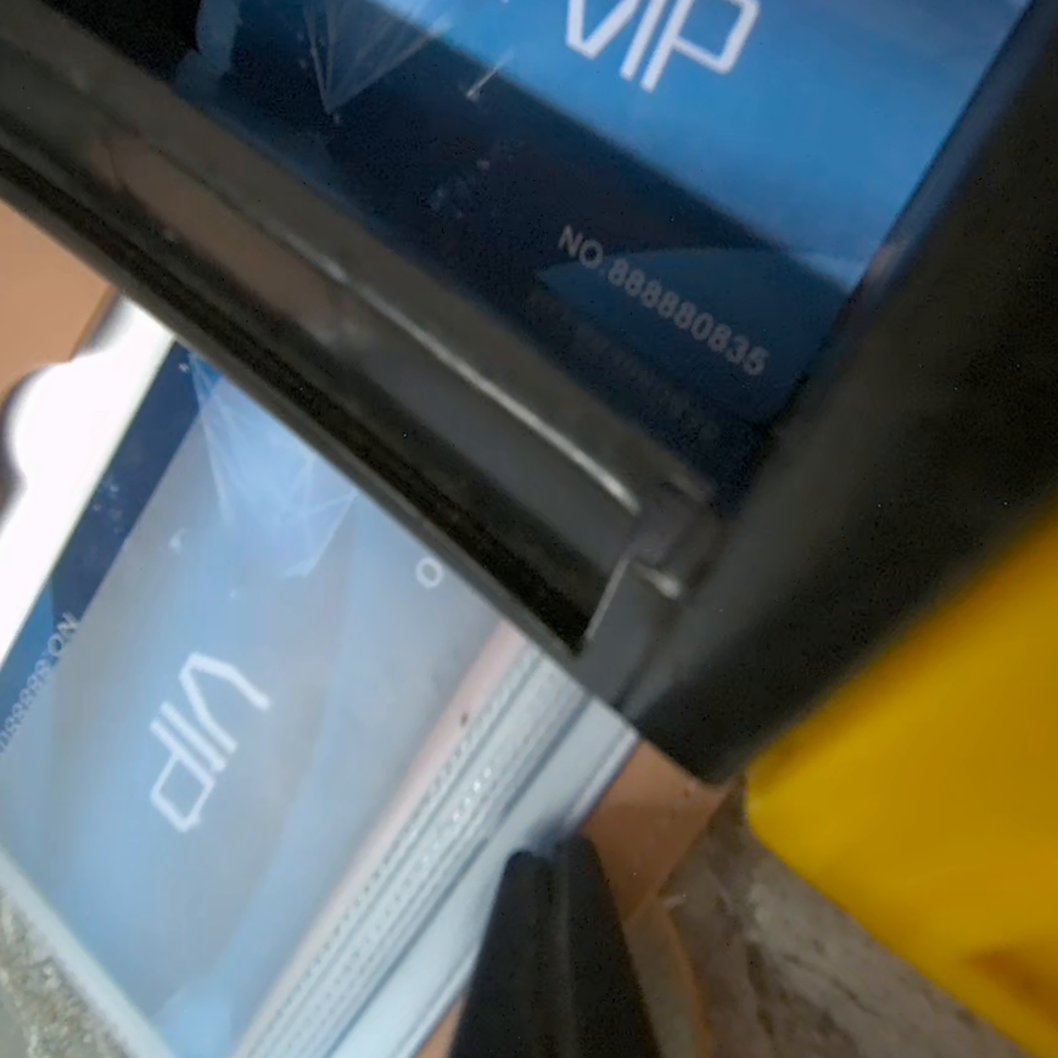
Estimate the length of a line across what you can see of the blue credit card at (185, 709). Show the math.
Actual size ~ 5.4 cm
Opposite edges: (33, 610), (373, 831)
Size in the image = sqrt((373 - 33)**2 + (831 - 610)**2) = 406 px
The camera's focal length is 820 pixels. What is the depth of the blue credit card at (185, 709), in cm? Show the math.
Distance = focal length * actual size / size in the image = 820 * 5.4 / 406 = 10.9 cm
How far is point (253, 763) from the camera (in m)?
0.099
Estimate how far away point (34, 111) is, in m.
0.082
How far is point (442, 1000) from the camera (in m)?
0.095
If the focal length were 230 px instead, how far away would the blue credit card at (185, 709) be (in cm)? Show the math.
Distance = focal length * actual size / size in the image = 230 * 5.4 / 406 = 3.1 cm
